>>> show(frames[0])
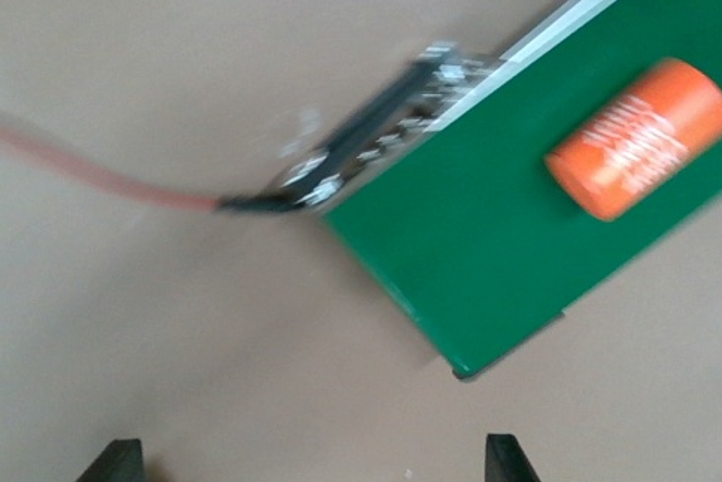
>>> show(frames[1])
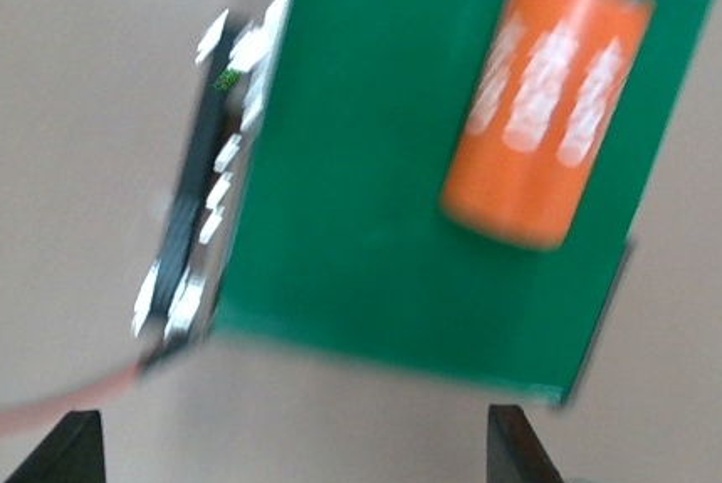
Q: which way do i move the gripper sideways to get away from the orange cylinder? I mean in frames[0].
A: left
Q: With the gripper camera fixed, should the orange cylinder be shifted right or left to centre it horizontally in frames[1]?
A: left
